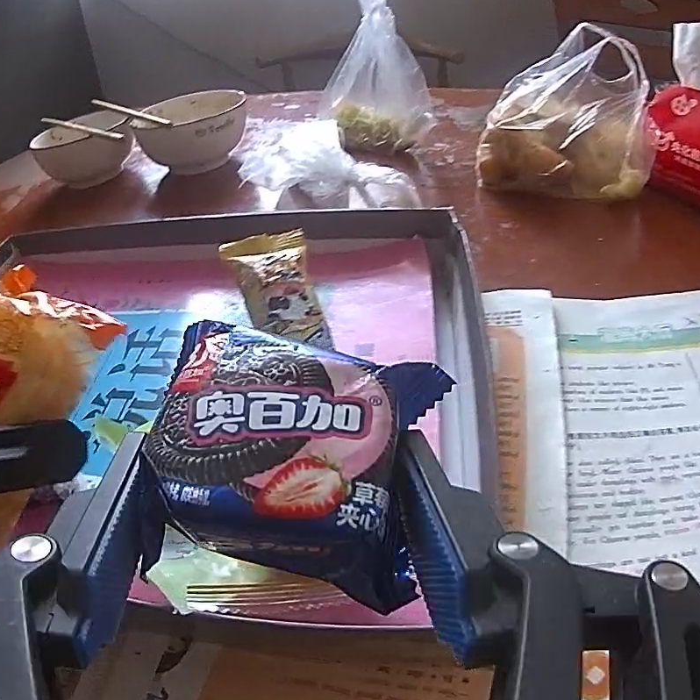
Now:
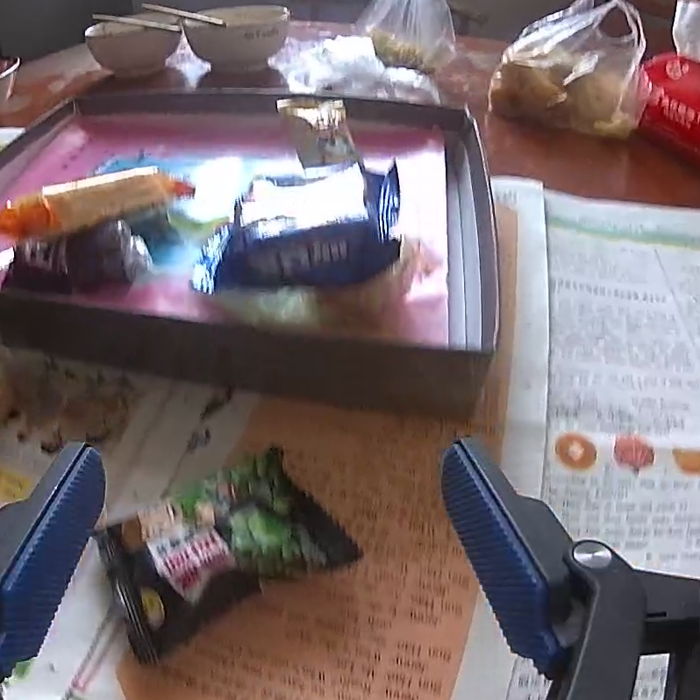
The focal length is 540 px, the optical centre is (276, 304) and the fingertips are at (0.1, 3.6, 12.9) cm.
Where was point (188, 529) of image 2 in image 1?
out of view
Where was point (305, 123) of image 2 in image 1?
[254, 274]
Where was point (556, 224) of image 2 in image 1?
[571, 345]
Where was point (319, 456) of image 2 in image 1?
out of view
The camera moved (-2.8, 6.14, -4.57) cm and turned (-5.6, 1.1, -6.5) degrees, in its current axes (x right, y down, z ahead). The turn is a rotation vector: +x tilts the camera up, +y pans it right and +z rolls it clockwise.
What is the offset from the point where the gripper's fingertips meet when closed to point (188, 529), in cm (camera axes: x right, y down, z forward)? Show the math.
In image 1: out of view, so can't triangulate
Depth ≈ 14.7 cm
Right of the camera ≈ -2.6 cm
Down from the camera ≈ 6.6 cm
Offset = (right, down, depth) - fingertips = (-2.6, 6.6, 14.7) - (0.1, 3.6, 12.9) = (-2.7, 3.0, 1.8) cm
If I closed now, would that point be between the fingertips? no
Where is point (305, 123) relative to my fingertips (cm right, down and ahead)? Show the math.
In image 1: (254, 274)
Lens distortion: too large to triangulate
Depth ≈ 27.8 cm
Right of the camera ≈ 1.6 cm
Down from the camera ≈ -9.7 cm
Offset = (right, down, depth) - fingertips = (1.6, -9.7, 27.8) - (0.1, 3.6, 12.9) = (1.5, -13.3, 14.9) cm
If I closed now, would that point be between the fingertips? no
